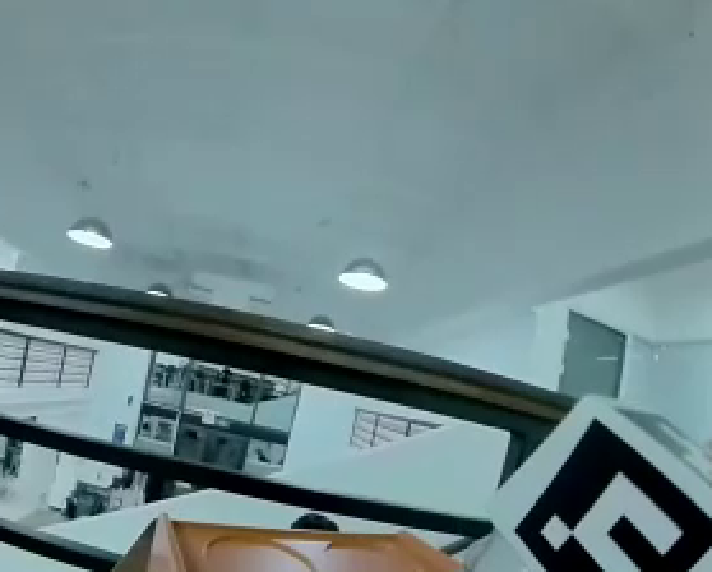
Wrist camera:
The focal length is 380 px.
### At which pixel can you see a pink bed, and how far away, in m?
This photo doesn't show any pink bed.

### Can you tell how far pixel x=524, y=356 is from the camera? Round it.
approximately 3.5 m

